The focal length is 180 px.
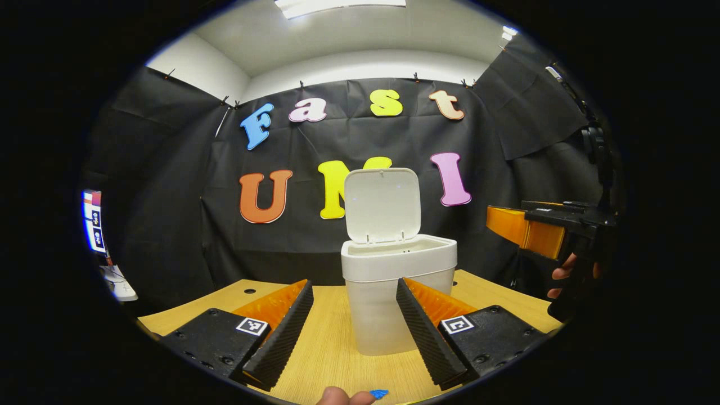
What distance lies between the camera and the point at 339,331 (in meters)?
0.340

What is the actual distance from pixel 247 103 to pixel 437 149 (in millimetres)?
1201

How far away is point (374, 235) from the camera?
414mm

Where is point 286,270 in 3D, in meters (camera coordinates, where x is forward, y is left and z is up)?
(0.699, 0.315, -0.322)

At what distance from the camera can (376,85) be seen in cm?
84.2

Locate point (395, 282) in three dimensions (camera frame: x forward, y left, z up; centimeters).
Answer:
(21.9, -5.0, -11.6)

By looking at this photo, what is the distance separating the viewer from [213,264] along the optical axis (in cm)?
65.2

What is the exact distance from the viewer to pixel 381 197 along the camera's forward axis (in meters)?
0.413

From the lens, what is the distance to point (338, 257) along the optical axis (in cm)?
70.7

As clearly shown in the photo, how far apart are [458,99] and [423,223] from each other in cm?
90.5

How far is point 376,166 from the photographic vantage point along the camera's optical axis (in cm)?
80.0

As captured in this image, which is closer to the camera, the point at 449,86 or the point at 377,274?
the point at 377,274

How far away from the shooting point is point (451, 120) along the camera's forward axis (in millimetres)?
790

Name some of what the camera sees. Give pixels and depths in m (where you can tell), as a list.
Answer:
- small blue scrap (379,394)
- monitor (93,223)
- white desktop garbage bin (390,292): 0.219 m
- wooden table (332,343)

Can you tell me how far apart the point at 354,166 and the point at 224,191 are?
680 millimetres

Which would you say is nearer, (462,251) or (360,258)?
(360,258)

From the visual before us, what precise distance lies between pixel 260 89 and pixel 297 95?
19.52 inches

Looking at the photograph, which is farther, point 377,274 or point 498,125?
point 498,125
